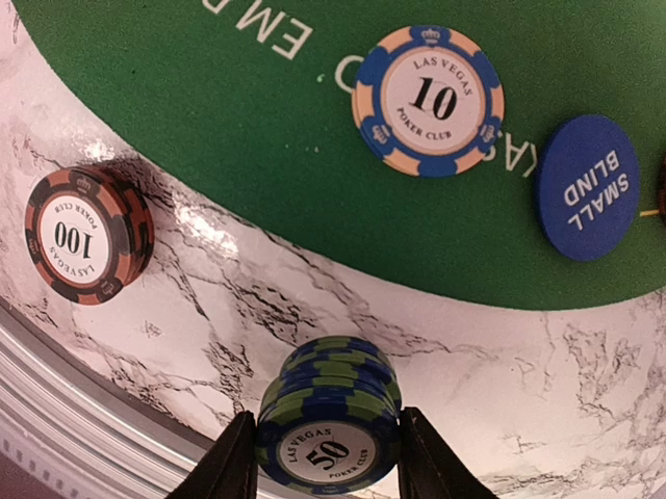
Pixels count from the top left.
If the green felt tows the blue button near (588, 176) behind it, which way is the pair heading in the image, right or left?
Left.
Which way, right or left in the camera's view, would the blue button near (588, 176) move if kicked on the side turned toward the green felt?
Right.
